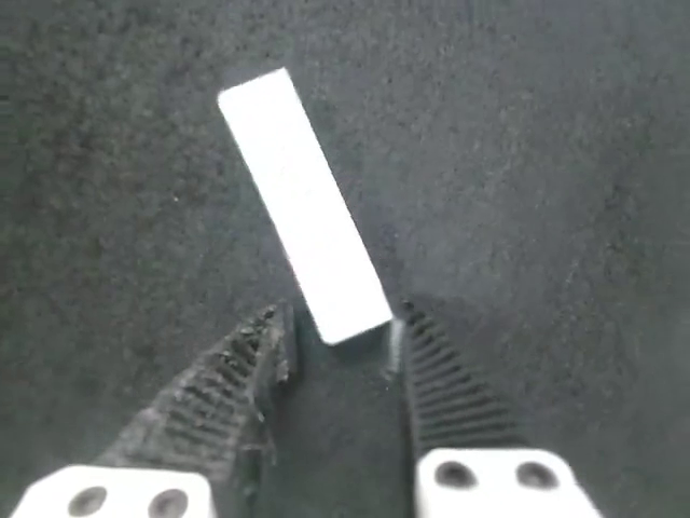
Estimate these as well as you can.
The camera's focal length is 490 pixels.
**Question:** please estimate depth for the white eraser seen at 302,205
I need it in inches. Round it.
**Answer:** The camera is 5 inches from the white eraser seen at 302,205.

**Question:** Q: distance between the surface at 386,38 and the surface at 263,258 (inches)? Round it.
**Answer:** I'd say 3 inches.

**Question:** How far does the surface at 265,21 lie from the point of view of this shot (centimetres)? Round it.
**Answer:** Approximately 14 centimetres.

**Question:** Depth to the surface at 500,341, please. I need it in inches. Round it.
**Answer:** I'd estimate 6 inches.

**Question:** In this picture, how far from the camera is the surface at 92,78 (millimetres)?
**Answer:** The camera is 133 millimetres from the surface at 92,78.

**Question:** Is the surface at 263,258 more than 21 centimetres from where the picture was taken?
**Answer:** Nope

